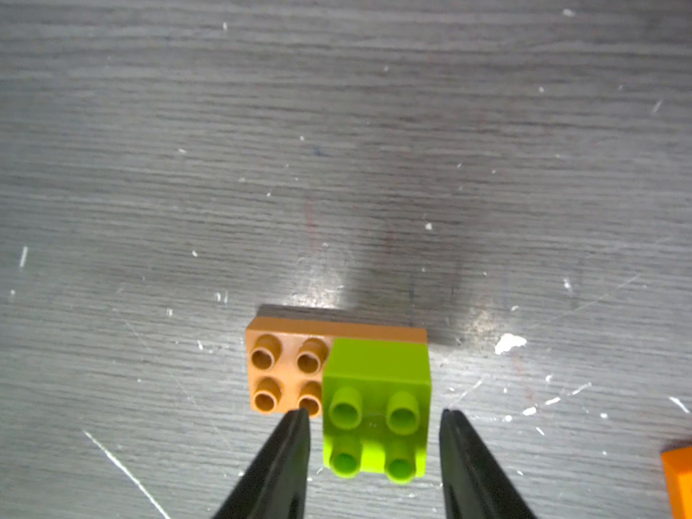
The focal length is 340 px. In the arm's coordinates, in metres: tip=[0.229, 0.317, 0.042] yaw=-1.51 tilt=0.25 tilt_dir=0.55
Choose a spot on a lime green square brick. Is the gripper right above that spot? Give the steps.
Lime green square brick: at (375, 410)
Where the gripper would land: (387, 425)
Error right in the picture ≈ -0.004 m
Error up in the picture ≈ 0.005 m
Picture right, in the arm's axes = (cos(yaw), sin(yaw)) = (cos(-1.51), sin(-1.51)) = (0.061, -0.998)
Picture up, in the arm's axes = (-sin(yaw), cos(yaw)) = (0.998, 0.061)
Move = error right * picture right + error up * picture up = -0.004 * (0.061, -0.998) + 0.005 * (0.998, 0.061) = (0.005, 0.004) m
Target = tip + move = (0.229, 0.317) + (0.005, 0.004) = (0.234, 0.321) m
Distance to move = sqrt(0.005^2 + 0.004^2) = 0.006 m
Lined up (within 0.02 m)? 0.006 < 0.02, so yes
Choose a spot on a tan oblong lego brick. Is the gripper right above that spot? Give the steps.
Tan oblong lego brick: at (284, 373)
Where the gripper would land: (387, 425)
Error right in the picture ≈ -0.038 m
Error up in the picture ≈ 0.000 m
Picture right, in the arm's axes = (cos(yaw), sin(yaw)) = (cos(-1.51), sin(-1.51)) = (0.061, -0.998)
Picture up, in the arm's axes = (-sin(yaw), cos(yaw)) = (0.998, 0.061)
Move = error right * picture right + error up * picture up = -0.038 * (0.061, -0.998) + 0.000 * (0.998, 0.061) = (-0.002, 0.038) m
Target = tip + move = (0.229, 0.317) + (-0.002, 0.038) = (0.227, 0.355) m
Distance to move = sqrt((-0.002)^2 + 0.038^2) = 0.038 m
Lined up (within 0.02 m)? 0.038 >= 0.02, so no
